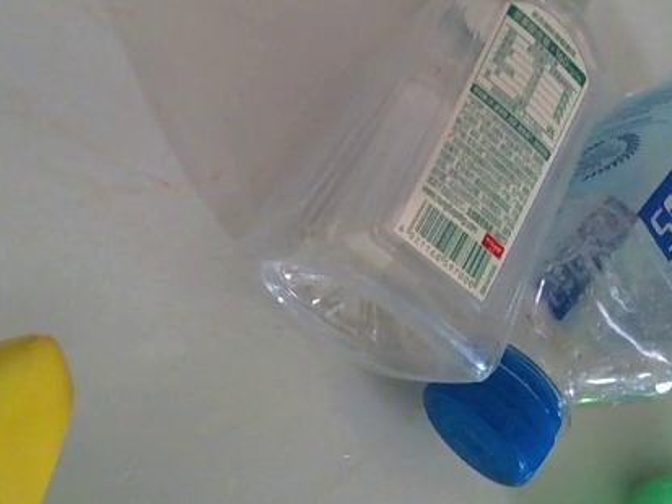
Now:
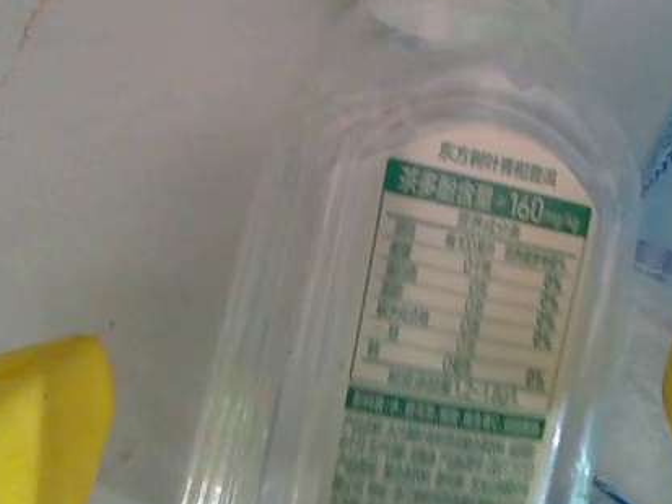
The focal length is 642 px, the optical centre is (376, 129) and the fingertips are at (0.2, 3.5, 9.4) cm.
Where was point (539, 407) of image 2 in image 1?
[549, 145]
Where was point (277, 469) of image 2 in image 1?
[433, 98]
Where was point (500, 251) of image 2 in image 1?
[548, 67]
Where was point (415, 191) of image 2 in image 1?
[519, 21]
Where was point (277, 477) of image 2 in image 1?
[433, 101]
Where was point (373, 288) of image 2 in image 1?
[493, 49]
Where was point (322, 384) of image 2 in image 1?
[462, 74]
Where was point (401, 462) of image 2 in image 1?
[487, 128]
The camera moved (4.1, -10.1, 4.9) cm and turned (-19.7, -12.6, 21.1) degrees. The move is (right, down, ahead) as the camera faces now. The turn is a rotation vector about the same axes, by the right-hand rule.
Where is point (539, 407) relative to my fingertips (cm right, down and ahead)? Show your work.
Match in image 1: (549, 145)
Lens distortion: small
Corrected for the turn = (549, 145) rotated by (19.7, 12.6, -21.1) degrees = (679, -194)
Parallax in y = -194 - 407 = -601 px
Pixels from centre = -194 - 129 = -323 px
Depth = (focal length * move down - pixels from centre * move ahead) / parallax = (642 * (-10.1) - (-323) * 4.9) / (-601) = (-6484.2 - (-1582.7)) / (-601) = -4901.5 / (-601) = 8.2 cm
Right of the camera = (x - centre x) * depth / focal length = (539 - 376) * 8.2 / 642 = 2.1 cm
Down from the camera = (y - centre y) * depth / focal length = (407 - 129) * 8.2 / 642 = 3.6 cm
Offset = (right, down, depth) - fingertips = (2.1, 3.6, 8.2) - (0.2, 3.5, 9.4) = (1.9, 0.1, -1.2) cm
Would closing now pinch that exact spot? yes
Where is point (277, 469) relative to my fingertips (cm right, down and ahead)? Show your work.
Match in image 1: (433, 98)
Lens distortion: small
Corrected for the turn = (433, 98) rotated by (19.7, 12.6, -21.1) degrees = (529, -189)
Parallax in y = -189 - 469 = -658 px
Pixels from centre = -189 - 129 = -318 px
Depth = (focal length * move down - pixels from centre * move ahead) / parallax = (642 * (-10.1) - (-318) * 4.9) / (-658) = (-6484.2 - (-1558.2)) / (-658) = -4926 / (-658) = 7.5 cm
Right of the camera = (x - centre x) * depth / focal length = (277 - 376) * 7.5 / 642 = -1.2 cm
Down from the camera = (y - centre y) * depth / focal length = (469 - 129) * 7.5 / 642 = 4.0 cm
Offset = (right, down, depth) - fingertips = (-1.2, 4.0, 7.5) - (0.2, 3.5, 9.4) = (-1.4, 0.5, -1.9) cm
Would closing now pinch that exact spot? yes
